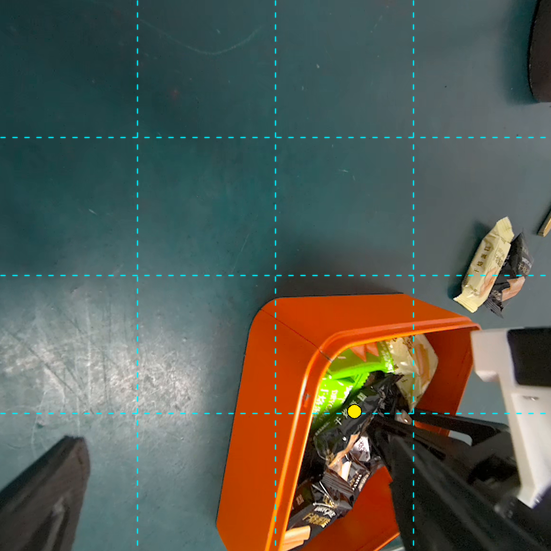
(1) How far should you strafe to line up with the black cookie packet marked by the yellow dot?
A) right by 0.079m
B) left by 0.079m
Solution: A
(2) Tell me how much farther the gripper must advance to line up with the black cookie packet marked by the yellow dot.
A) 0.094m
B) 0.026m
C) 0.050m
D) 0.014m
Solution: A
